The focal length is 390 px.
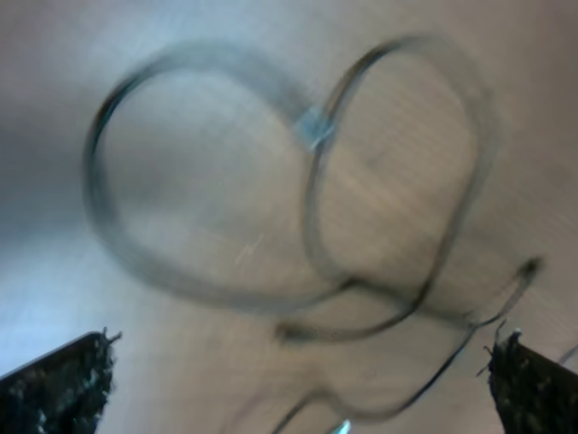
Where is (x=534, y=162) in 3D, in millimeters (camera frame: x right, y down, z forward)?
(236, -53, 364)

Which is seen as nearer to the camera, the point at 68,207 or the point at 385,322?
the point at 68,207

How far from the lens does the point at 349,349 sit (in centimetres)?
35.1

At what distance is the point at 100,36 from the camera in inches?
7.25

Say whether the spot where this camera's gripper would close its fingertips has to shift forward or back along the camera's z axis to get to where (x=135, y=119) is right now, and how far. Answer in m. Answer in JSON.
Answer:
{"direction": "forward", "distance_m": 0.109}

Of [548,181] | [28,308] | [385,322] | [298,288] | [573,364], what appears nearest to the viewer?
[28,308]

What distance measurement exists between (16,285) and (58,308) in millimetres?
25

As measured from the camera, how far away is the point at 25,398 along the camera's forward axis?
0.069 meters

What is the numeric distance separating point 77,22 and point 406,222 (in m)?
0.255

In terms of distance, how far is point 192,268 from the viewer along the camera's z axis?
25.2 cm

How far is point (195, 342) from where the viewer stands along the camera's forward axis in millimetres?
275

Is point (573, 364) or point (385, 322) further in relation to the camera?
point (573, 364)

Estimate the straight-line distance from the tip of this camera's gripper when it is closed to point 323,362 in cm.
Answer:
26.6

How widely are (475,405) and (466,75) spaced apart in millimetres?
443

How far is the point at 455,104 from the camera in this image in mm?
293

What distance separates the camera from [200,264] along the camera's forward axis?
0.253 meters

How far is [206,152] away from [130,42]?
66 mm

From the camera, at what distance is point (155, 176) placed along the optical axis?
0.220 meters

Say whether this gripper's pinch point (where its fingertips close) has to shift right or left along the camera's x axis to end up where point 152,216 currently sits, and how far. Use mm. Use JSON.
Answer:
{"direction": "left", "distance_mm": 81}

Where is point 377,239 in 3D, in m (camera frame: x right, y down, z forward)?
(0.071, 0.018, 0.312)

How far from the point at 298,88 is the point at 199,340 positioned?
182 mm

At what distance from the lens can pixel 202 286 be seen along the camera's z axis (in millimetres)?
260

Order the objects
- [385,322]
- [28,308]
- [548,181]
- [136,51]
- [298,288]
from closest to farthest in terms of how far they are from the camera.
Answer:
[136,51] → [28,308] → [298,288] → [385,322] → [548,181]

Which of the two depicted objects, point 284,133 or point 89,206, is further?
point 284,133

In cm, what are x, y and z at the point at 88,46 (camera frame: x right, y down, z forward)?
(-9.2, -7.9, 18.4)

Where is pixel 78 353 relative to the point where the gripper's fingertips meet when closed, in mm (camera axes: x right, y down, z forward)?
(-47, -5, -11)

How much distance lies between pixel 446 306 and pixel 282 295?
197mm
